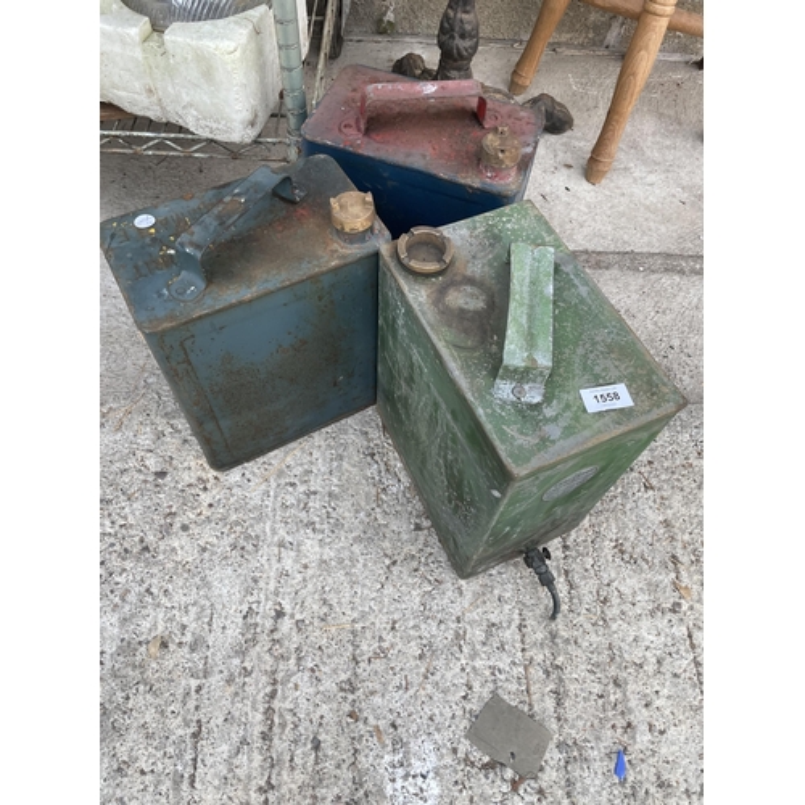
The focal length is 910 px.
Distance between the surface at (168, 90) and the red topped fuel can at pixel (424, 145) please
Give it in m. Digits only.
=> 0.33
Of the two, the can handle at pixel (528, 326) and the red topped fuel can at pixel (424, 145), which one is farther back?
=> red topped fuel can
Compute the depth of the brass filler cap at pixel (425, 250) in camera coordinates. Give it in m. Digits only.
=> 0.84
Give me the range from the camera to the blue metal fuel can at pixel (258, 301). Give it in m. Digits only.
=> 0.84
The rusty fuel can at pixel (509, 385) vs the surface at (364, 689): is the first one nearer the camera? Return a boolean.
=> true
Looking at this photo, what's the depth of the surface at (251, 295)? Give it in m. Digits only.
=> 0.83
